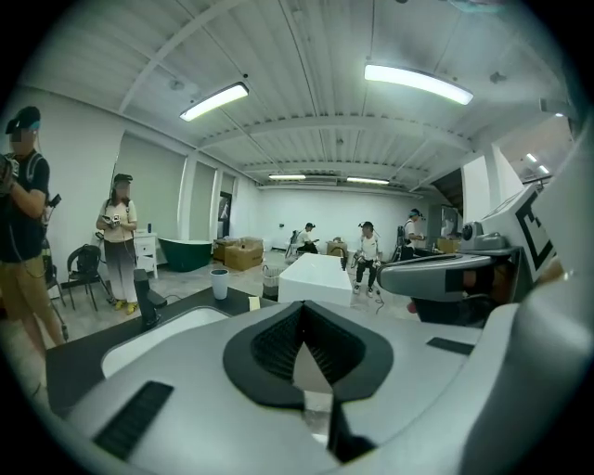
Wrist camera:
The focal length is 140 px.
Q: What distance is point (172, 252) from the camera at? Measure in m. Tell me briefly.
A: Maybe 2.08 meters.
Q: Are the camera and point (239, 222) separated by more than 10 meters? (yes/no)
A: No
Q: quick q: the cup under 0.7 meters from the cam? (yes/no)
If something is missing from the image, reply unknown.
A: Yes
